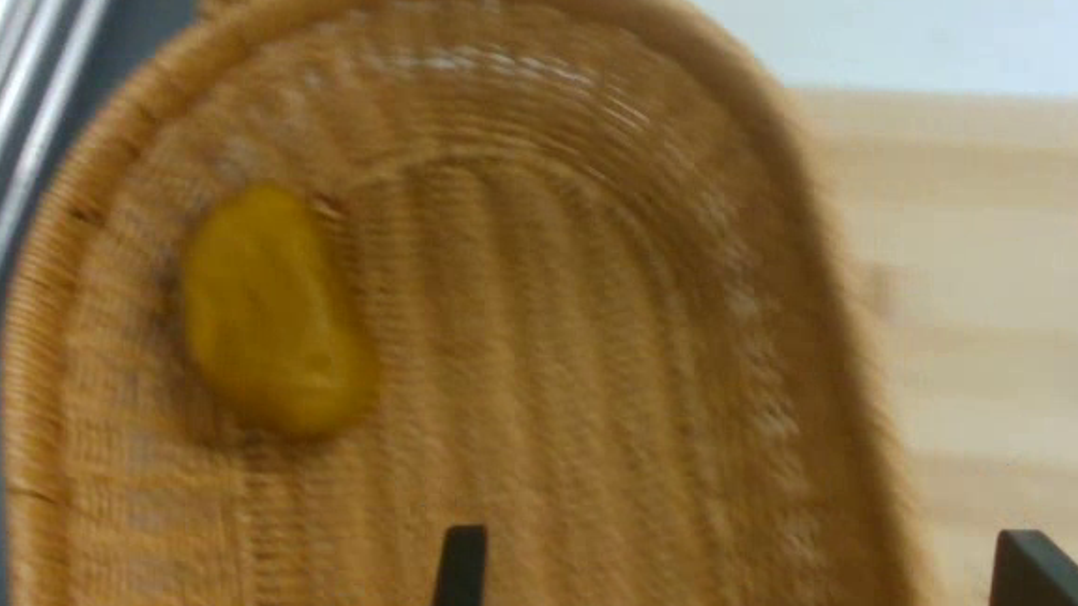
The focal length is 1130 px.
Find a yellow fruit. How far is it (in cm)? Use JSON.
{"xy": [272, 335], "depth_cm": 36.8}
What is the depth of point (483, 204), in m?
0.423
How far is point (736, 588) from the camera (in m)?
0.376
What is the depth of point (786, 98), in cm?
35.4
